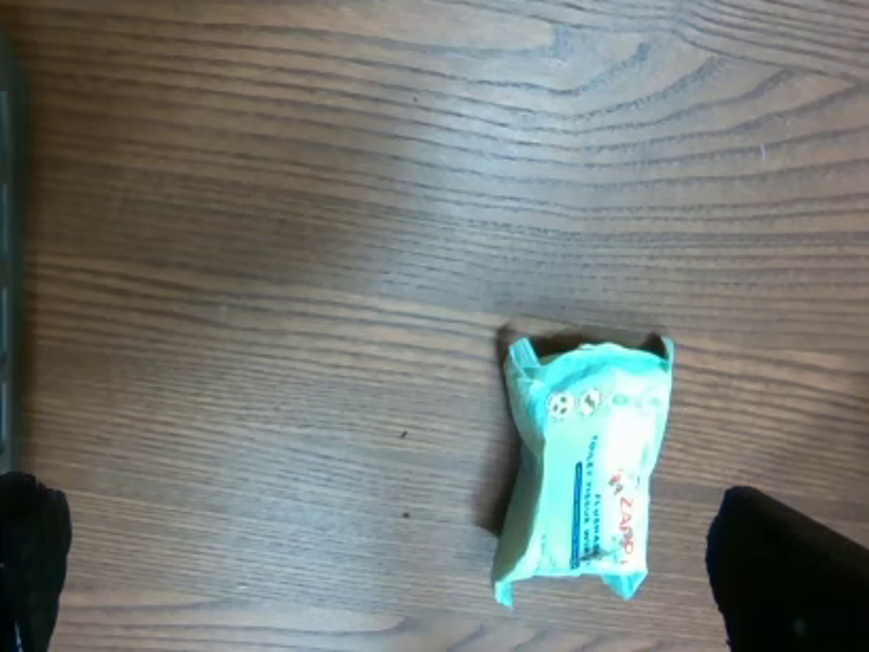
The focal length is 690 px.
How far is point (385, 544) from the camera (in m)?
0.33
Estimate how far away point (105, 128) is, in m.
0.27
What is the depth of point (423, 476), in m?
0.32
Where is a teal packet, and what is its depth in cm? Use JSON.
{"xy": [587, 393], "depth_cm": 28.6}
